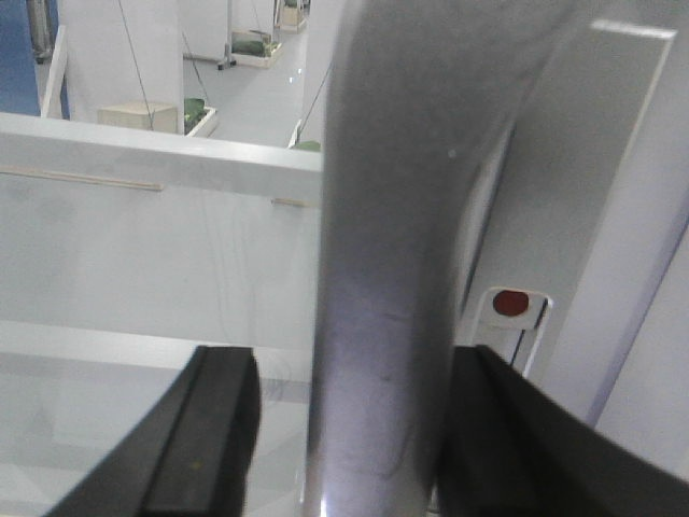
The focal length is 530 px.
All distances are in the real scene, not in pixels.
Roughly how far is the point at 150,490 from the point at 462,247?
0.053 meters

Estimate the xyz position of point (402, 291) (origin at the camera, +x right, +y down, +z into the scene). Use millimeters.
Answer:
(8, 7, 77)

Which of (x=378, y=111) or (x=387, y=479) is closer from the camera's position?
(x=378, y=111)

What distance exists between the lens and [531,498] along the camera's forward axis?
72 millimetres

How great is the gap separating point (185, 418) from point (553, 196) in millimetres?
213

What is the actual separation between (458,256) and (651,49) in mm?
205

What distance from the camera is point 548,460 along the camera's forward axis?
7.3 cm

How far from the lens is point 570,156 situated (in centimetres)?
24.8

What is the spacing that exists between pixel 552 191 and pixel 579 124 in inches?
1.25

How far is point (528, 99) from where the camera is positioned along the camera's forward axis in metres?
0.240

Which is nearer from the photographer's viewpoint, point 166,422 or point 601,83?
point 166,422

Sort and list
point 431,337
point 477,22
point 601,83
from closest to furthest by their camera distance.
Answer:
1. point 477,22
2. point 431,337
3. point 601,83

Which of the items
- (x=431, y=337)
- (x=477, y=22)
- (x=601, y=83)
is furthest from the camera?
(x=601, y=83)

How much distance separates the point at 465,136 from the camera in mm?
66

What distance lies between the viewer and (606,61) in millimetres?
231

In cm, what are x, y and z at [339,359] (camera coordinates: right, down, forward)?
(-0.1, 1.9, 8.6)

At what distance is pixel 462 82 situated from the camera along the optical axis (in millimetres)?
63

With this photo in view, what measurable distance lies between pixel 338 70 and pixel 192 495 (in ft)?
0.190

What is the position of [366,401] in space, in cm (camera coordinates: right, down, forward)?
(0.3, 2.6, 8.8)

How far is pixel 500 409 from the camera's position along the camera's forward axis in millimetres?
90

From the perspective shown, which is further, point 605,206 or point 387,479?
point 605,206

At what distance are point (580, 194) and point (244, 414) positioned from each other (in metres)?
0.209

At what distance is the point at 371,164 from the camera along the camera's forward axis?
0.069 meters
